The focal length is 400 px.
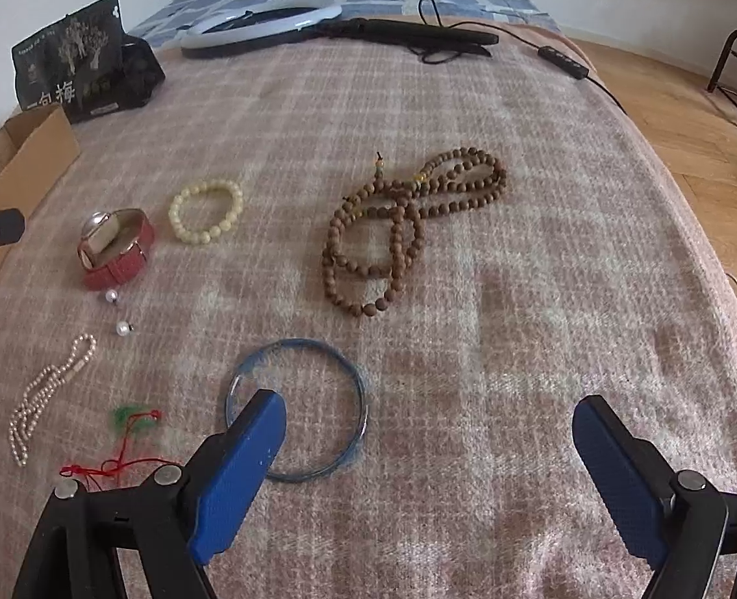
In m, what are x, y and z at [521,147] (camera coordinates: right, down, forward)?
(0.114, -0.116, 0.273)

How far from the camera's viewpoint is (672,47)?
1.15 m

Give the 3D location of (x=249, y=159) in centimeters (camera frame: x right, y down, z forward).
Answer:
(-9.4, -10.5, 28.3)

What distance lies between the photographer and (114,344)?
20.3cm

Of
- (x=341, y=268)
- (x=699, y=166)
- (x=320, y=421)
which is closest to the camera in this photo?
(x=320, y=421)

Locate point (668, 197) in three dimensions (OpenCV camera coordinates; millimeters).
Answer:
(229, -79, 237)

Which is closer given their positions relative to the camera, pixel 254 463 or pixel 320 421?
pixel 254 463

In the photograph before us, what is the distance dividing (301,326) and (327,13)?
1.540 ft

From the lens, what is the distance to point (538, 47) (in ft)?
1.28

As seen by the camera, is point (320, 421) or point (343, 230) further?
point (343, 230)

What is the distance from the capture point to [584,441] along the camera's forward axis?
93 mm

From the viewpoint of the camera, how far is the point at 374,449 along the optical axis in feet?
0.55

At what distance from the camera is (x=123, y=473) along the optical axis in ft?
0.53

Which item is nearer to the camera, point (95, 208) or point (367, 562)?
point (367, 562)

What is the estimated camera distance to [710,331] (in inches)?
6.81

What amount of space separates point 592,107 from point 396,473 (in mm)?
365

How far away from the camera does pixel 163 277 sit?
0.23 metres

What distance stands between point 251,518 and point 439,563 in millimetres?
81

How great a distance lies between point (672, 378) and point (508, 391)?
0.322 ft

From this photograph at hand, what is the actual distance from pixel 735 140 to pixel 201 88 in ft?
5.13

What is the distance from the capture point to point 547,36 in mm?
449

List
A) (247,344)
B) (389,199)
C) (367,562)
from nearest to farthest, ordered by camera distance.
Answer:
(367,562) < (247,344) < (389,199)

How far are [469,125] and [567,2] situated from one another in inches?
60.06
